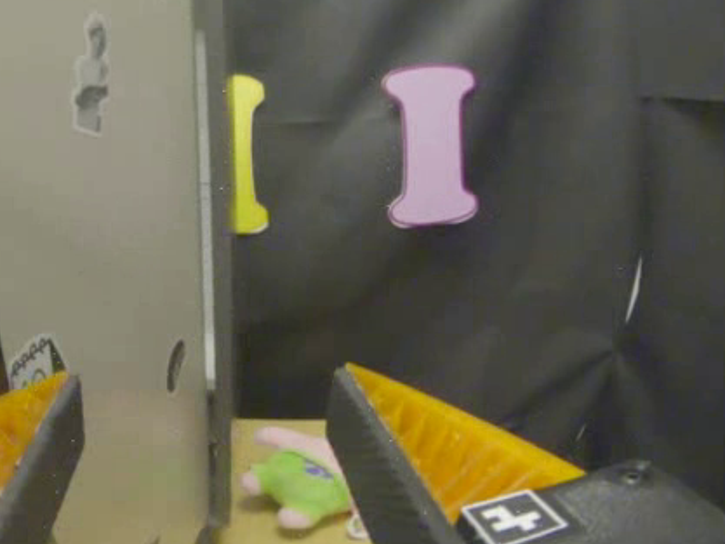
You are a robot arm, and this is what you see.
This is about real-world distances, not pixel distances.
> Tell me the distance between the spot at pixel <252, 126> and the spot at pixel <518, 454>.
80 cm.
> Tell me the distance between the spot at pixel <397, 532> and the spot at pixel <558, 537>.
4 cm.
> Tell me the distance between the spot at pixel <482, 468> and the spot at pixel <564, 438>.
114 cm.
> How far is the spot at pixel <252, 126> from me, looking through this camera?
83 cm.
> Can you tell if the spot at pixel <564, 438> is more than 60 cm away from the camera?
Yes.
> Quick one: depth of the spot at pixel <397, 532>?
10 cm.
